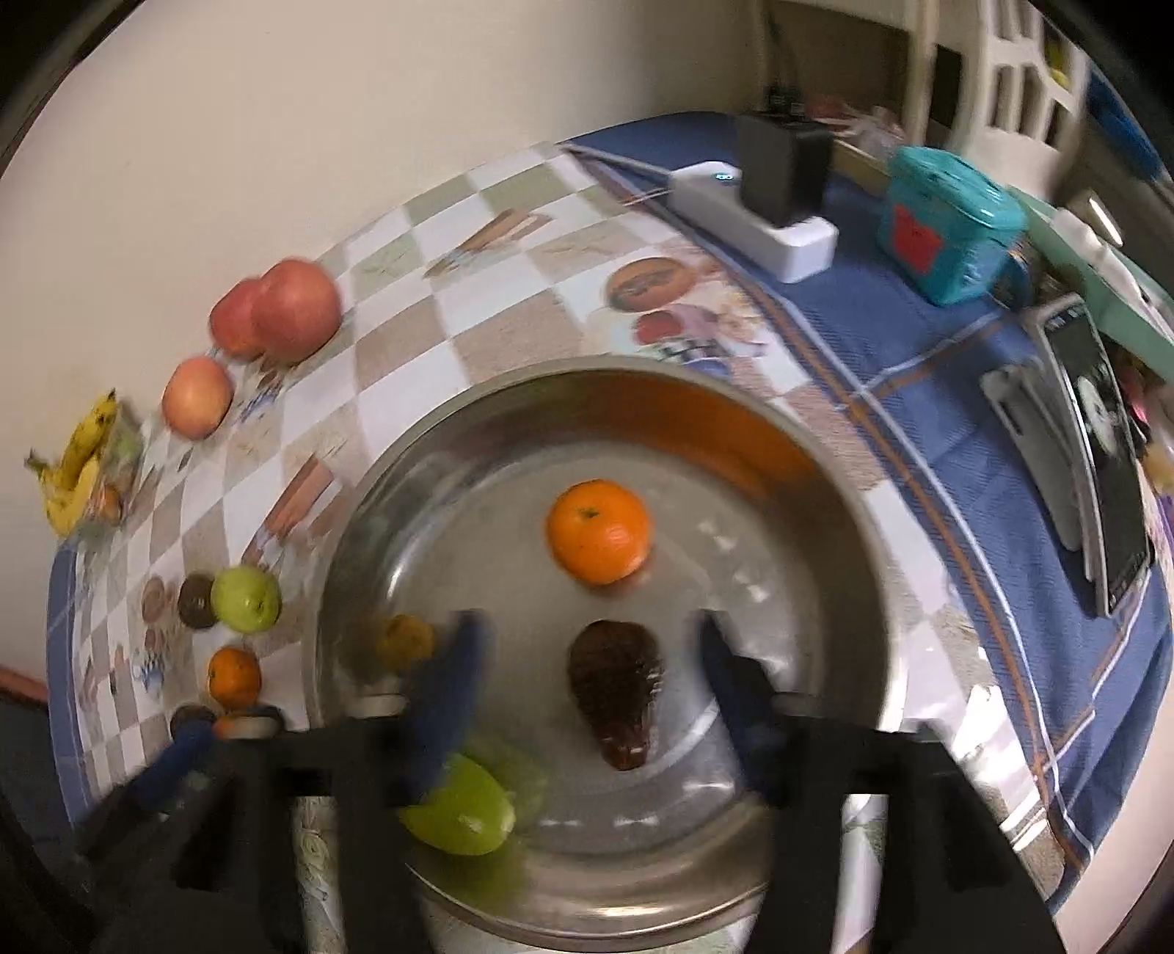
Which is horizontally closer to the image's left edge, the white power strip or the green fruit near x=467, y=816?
The green fruit.
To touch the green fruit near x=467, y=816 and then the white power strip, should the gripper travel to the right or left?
Right.
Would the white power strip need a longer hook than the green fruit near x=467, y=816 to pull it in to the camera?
Yes.
